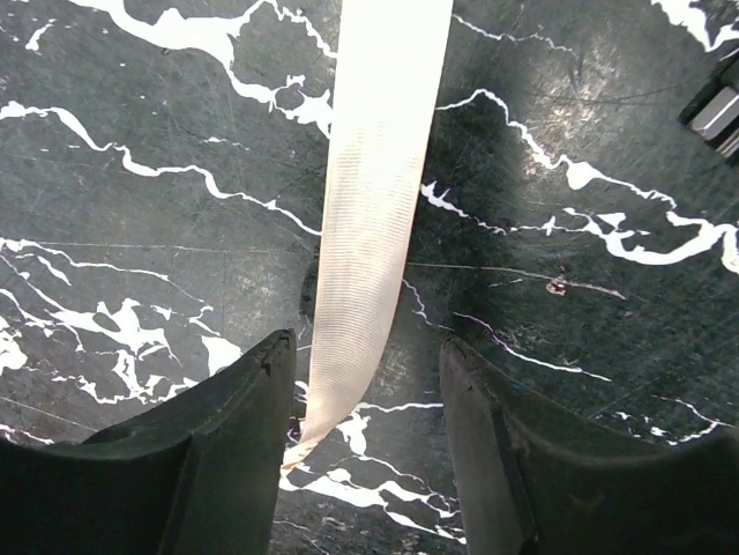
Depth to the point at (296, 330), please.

about 0.160 meters

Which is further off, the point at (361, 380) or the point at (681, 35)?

the point at (361, 380)

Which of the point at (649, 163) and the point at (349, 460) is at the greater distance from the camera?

the point at (349, 460)

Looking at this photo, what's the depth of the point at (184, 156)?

about 0.137 meters

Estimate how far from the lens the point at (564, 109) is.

about 0.120 meters

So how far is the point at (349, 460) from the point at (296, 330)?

about 0.059 meters

